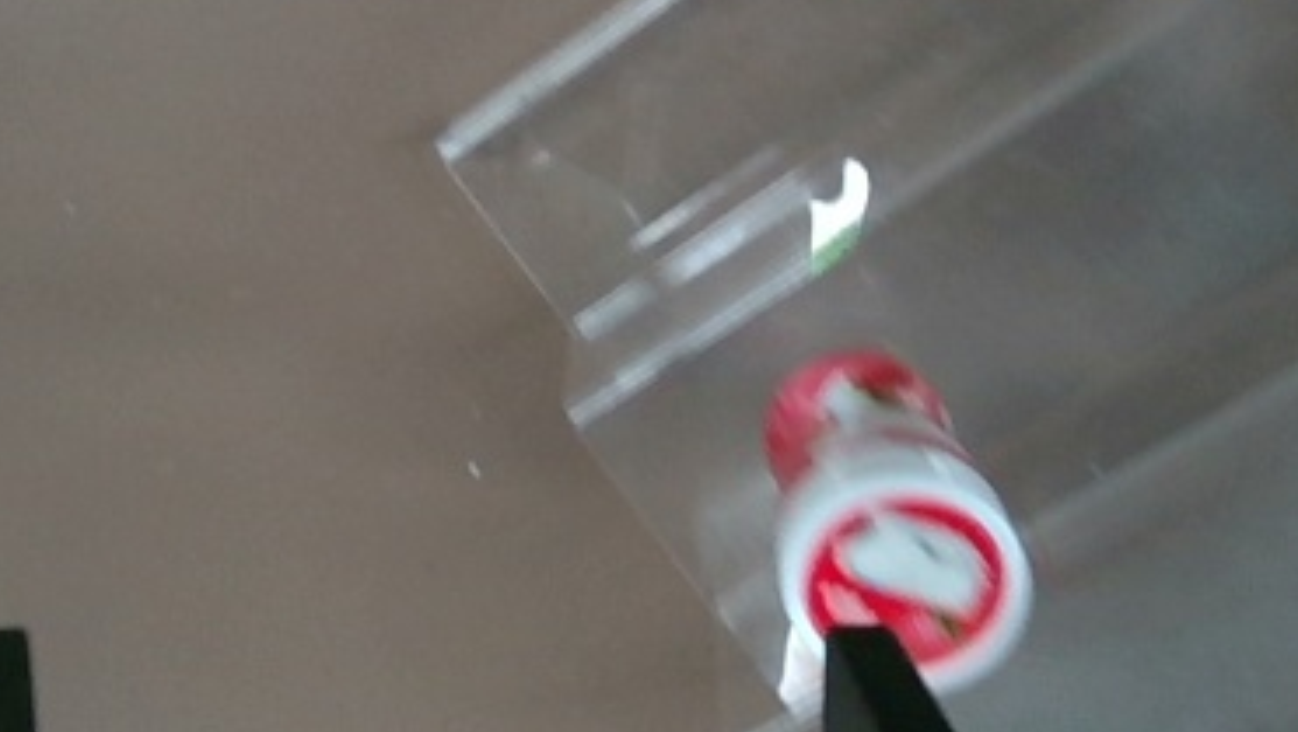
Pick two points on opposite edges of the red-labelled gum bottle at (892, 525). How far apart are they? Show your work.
Real size ~ 5.2 cm
Edges: (773, 534), (1007, 518)
Apparent size = sqrt((1007 - 773)**2 + (534 - 518)**2) = 235 px
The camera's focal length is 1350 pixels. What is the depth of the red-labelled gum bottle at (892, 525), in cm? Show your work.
Depth = focal length * real size / apparent size = 1350 * 5.2 / 235 = 29.9 cm
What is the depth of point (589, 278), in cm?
47.2
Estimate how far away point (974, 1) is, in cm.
43.7
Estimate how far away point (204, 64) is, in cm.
47.0
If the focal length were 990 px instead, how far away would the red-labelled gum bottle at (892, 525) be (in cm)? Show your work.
Depth = focal length * real size / apparent size = 990 * 5.2 / 235 = 21.9 cm
